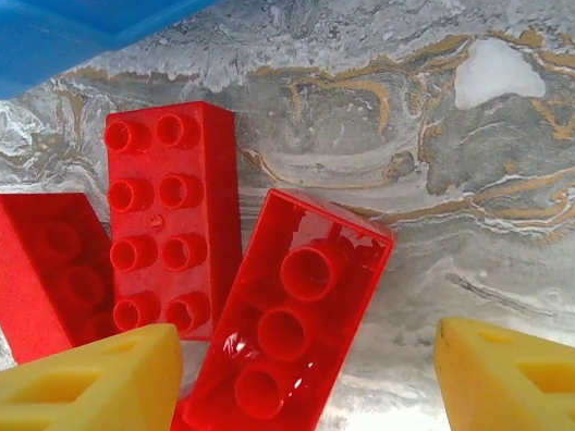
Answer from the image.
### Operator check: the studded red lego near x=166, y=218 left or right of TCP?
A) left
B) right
A

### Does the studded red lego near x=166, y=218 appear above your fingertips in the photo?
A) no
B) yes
B

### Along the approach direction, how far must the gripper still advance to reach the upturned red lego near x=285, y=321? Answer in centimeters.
1.0cm

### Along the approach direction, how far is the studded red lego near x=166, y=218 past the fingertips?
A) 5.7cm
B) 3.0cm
B

